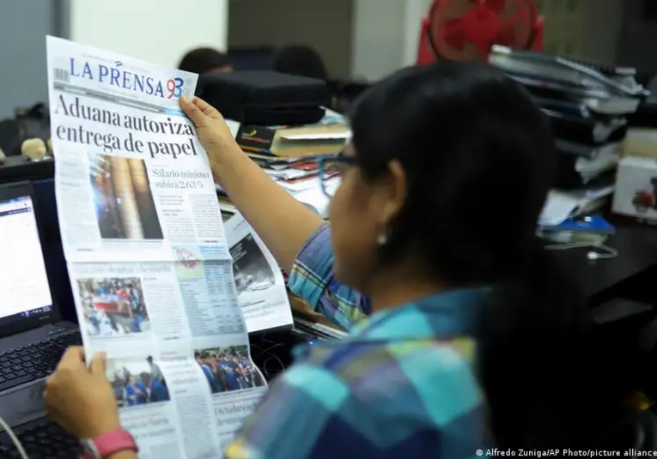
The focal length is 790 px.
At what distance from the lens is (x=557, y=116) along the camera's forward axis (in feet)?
6.87

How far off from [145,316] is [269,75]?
88 cm

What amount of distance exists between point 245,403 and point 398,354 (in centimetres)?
35

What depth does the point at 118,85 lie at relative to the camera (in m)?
1.05

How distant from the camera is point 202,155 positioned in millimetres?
1148

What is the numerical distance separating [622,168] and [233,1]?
357 cm

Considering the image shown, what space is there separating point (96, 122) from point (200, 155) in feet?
0.57

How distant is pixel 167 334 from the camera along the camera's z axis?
3.25 ft

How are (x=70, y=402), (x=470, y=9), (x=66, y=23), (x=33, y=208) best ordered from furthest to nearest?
(x=66, y=23) > (x=470, y=9) > (x=33, y=208) > (x=70, y=402)

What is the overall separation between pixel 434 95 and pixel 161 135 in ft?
1.56

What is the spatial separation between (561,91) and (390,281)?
1467mm

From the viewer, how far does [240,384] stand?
1.04 m

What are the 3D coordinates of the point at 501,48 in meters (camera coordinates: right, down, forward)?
(0.48, -0.50, 2.19)

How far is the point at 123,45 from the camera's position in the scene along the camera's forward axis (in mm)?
3314

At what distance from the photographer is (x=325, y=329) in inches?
52.1

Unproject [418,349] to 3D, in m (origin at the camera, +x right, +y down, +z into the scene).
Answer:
(0.09, 0.11, 0.75)

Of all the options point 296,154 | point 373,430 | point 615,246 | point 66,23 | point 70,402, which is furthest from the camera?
point 66,23

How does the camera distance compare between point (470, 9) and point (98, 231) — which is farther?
point (470, 9)

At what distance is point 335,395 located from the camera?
731 millimetres

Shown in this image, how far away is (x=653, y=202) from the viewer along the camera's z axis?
2127mm

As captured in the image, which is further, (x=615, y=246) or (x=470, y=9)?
(x=470, y=9)

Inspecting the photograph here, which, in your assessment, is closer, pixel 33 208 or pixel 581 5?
pixel 33 208

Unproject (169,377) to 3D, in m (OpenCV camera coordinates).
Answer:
(-0.19, 0.18, 0.97)
